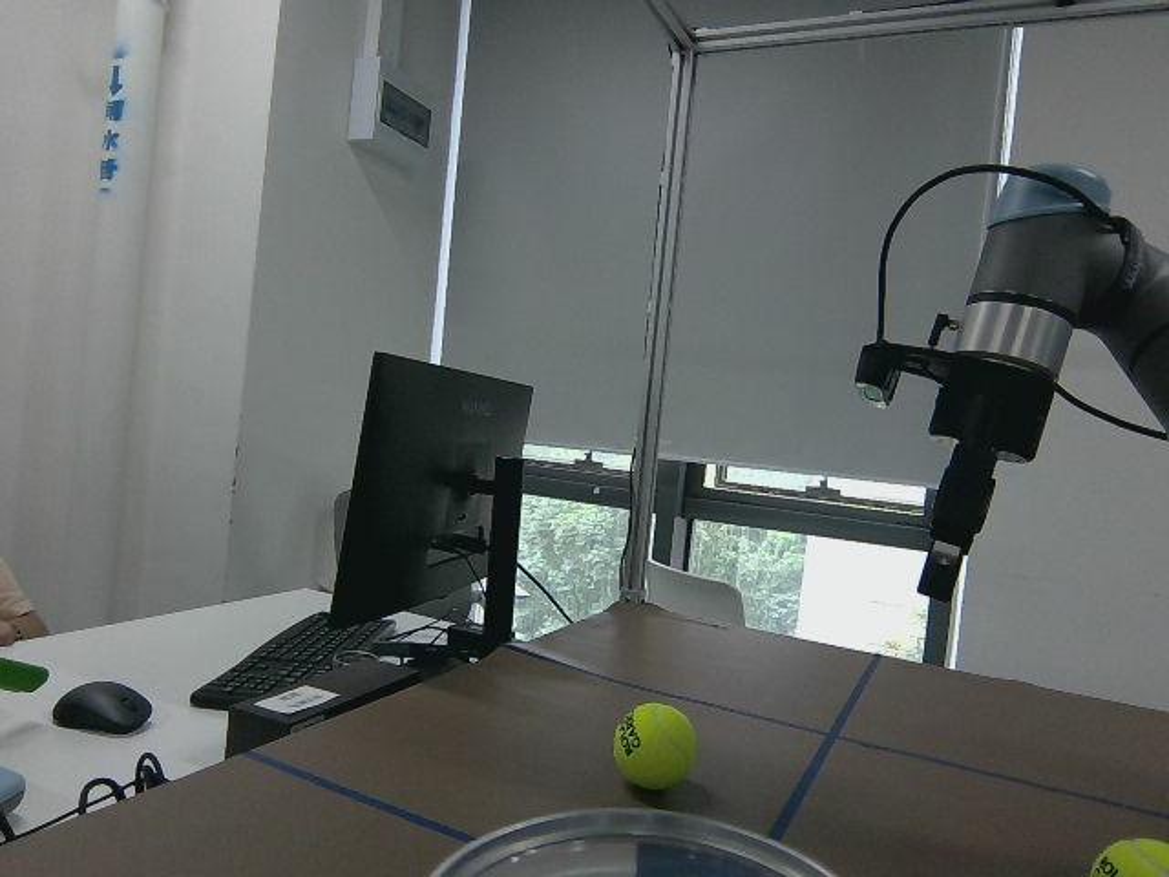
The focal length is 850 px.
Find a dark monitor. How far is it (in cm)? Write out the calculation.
Location: (435, 494)
Edges: (423, 605), (463, 371)
Size in pixels = sqrt((463 - 423)^2 + (605 - 371)^2) = 237 px
Physical size ≈ 31.5 cm
Distance = focal length * physical size / size in pixels = 850 * 31.5 / 237 = 113.0 cm
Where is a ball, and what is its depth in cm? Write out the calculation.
Location: (654, 744)
Edges: (655, 704), (655, 790)
Size in pixels = 790 - 704 = 86 px
Physical size ≈ 6.6 cm
Distance = focal length * physical size / size in pixels = 850 * 6.6 / 86 = 65.2 cm
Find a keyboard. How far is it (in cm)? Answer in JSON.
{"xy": [302, 649], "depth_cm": 122.8}
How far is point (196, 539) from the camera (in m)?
2.204
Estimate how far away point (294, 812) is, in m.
0.595
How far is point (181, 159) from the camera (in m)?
2.231
